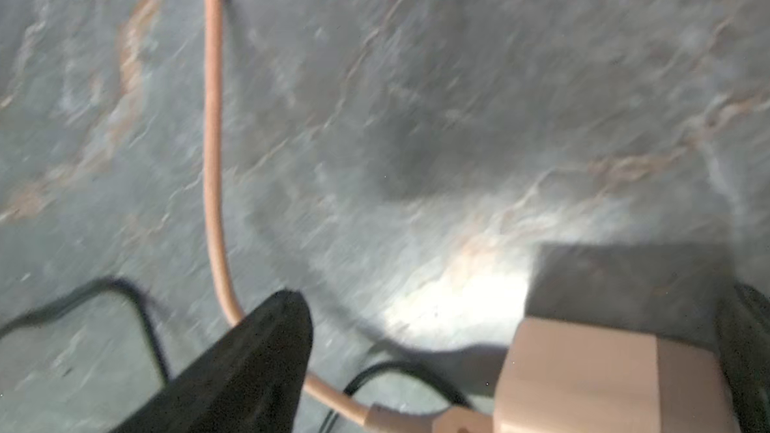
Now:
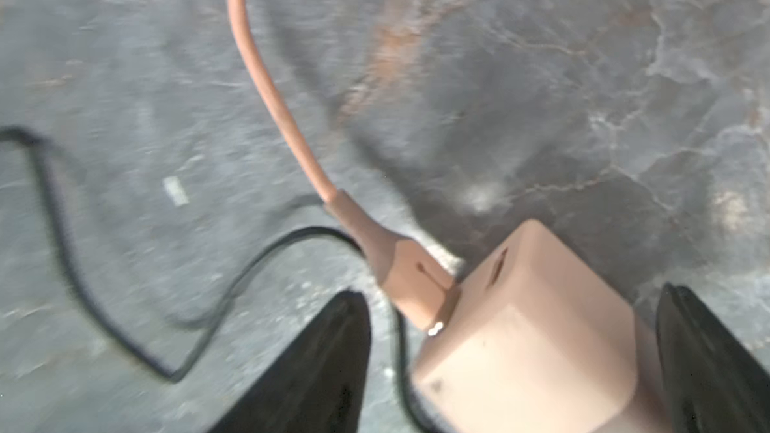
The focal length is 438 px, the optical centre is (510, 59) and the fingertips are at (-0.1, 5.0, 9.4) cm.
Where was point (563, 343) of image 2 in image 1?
out of view
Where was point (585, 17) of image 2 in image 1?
[667, 261]
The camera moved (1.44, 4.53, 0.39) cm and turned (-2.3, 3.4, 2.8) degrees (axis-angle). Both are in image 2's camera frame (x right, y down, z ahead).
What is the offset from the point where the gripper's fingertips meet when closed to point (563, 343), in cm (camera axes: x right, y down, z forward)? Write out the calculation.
Match in image 1: out of view, so can't triangulate
Depth by eye ≈ 8.7 cm
Right of the camera ≈ 1.1 cm
Down from the camera ≈ 5.3 cm
Offset = (right, down, depth) − fingertips = (1.1, 5.3, 8.7) − (-0.1, 5.0, 9.4) = (1.2, 0.3, -0.7) cm
If I closed now, would that point be between the fingertips? yes
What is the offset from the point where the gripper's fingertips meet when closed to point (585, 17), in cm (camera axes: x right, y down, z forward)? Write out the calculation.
Match in image 1: (667, 261)
Lens distortion: small
Without the rotation = (667, 261) rotated by (2.3, -3.4, -2.8) degrees = (645, 229)
Parallax in y = 229 − 17 = 212 px
Pixels from centre = 229 − 59 = 170 px
Depth = (focal length × move down − pixels from centre × move ahead) / parallax = (438 × 4.53 − 170 × 0.39) / 212 = (1984.14 − 66.3) / 212 = 1917.84 / 212 = 9.0 cm
Right of the camera = (x − centre x) × depth / focal length = (585 − 510) × 9.0 / 438 = 1.5 cm
Down from the camera = (y − centre y) × depth / focal length = (17 − 59) × 9.0 / 438 = -0.9 cm
Offset = (right, down, depth) − fingertips = (1.5, -0.9, 9.0) − (-0.1, 5.0, 9.4) = (1.6, -5.9, -0.4) cm
If I closed now, would that point be between the fingertips? no
